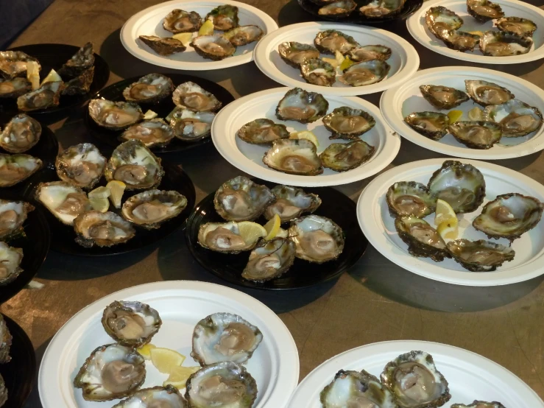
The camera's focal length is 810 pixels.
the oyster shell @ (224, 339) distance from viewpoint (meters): 0.788
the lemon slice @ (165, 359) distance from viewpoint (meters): 0.788
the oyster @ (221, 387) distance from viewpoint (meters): 0.754
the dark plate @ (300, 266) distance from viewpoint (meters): 0.856
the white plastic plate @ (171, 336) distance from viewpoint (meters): 0.816
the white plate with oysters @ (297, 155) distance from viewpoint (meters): 1.010
